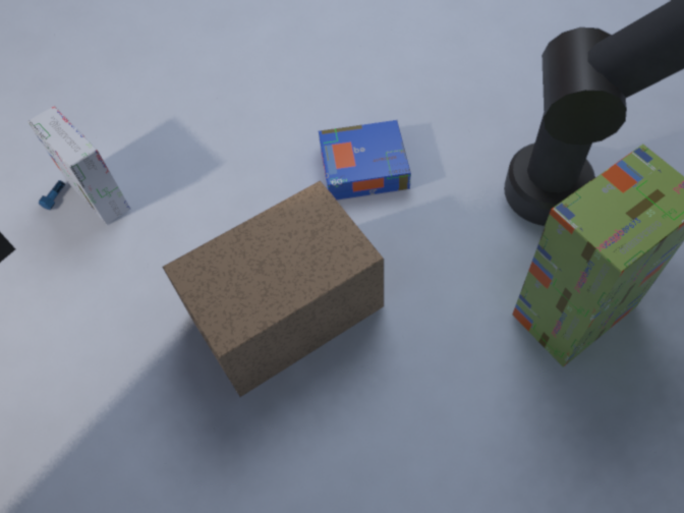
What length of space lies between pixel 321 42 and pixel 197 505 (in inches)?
20.19

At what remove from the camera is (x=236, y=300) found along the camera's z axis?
1.702 ft

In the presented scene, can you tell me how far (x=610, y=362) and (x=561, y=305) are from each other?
9.7cm

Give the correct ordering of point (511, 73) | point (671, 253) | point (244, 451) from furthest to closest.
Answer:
1. point (511, 73)
2. point (244, 451)
3. point (671, 253)

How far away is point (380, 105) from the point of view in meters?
0.73

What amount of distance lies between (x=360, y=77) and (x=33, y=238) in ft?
1.22

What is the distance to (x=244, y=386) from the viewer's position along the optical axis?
21.95 inches

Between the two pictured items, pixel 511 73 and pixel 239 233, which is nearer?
pixel 239 233

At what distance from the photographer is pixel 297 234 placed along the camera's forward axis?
546 millimetres

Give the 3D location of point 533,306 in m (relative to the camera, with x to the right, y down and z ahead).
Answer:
(0.158, 0.042, 0.550)

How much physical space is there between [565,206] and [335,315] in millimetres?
206

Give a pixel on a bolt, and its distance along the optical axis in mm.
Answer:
(51, 195), 675 mm

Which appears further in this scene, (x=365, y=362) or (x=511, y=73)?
(x=511, y=73)

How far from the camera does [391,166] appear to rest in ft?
2.14

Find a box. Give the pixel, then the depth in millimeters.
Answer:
[364, 160], 657 millimeters

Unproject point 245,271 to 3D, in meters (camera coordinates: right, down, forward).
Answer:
(-0.074, 0.011, 0.532)

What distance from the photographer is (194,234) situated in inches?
25.79

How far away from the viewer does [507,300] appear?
1.972 ft

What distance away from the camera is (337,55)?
769mm
